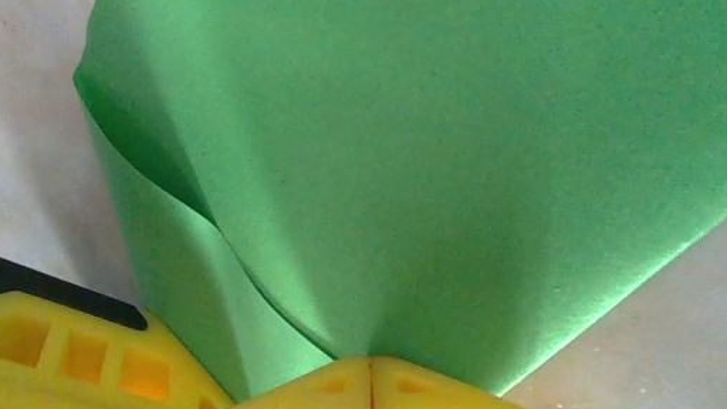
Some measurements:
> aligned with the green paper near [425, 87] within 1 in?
Nope
